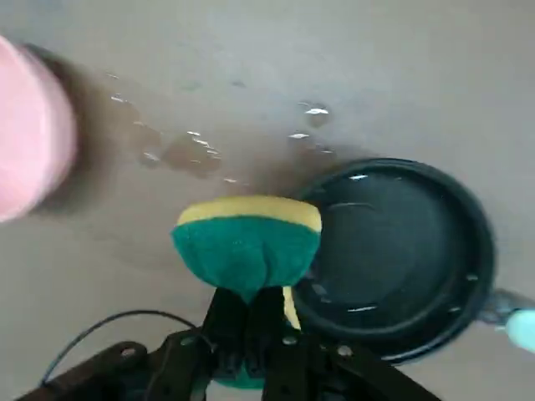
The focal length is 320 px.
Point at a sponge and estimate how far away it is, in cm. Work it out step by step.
Position in the image: (247, 250)
Opposite edges: (177, 249), (317, 249)
Apparent size = 317 - 177 = 140 px
True size: about 6.2 cm
Distance = focal length * true size / apparent size = 320 * 6.2 / 140 = 14.2 cm
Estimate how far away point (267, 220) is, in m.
0.142
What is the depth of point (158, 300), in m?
0.286
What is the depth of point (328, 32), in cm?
21.7
